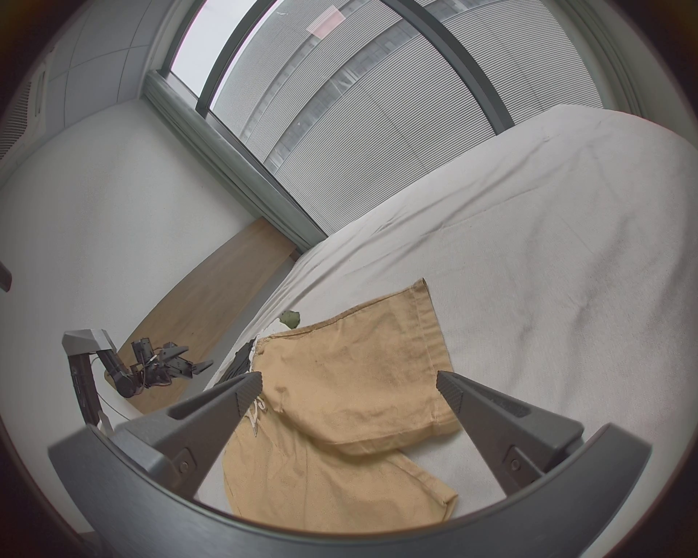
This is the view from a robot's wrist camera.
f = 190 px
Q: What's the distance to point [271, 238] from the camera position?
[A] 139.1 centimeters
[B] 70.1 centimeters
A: A
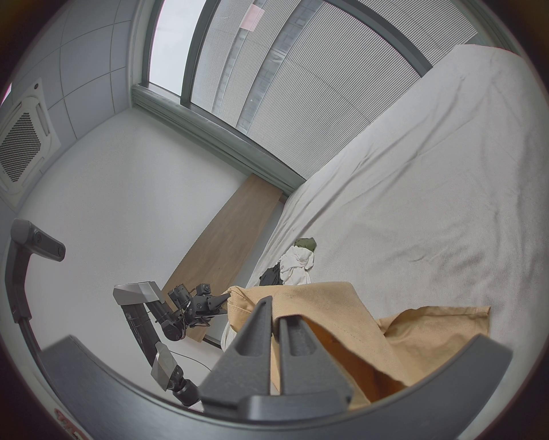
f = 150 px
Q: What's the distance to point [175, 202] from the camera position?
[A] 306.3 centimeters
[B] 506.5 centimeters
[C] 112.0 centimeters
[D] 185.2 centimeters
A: C
